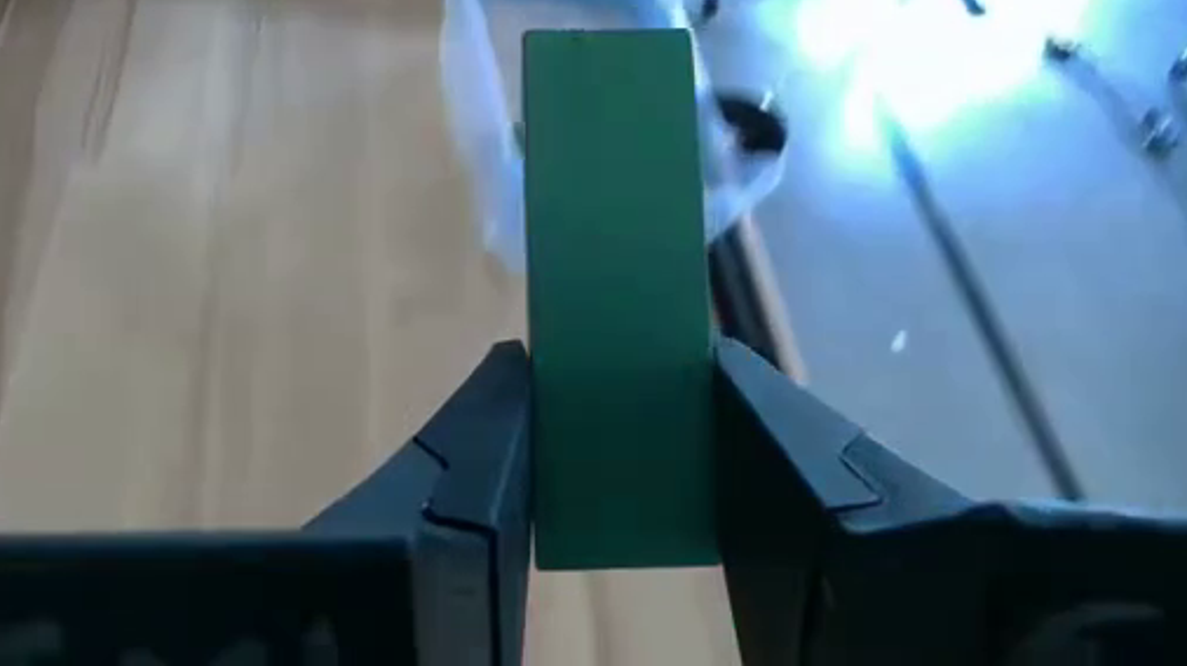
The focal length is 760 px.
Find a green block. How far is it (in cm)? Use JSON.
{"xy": [622, 350], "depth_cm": 9.4}
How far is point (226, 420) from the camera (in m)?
0.303
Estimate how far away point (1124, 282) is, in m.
2.088
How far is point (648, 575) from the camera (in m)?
0.320
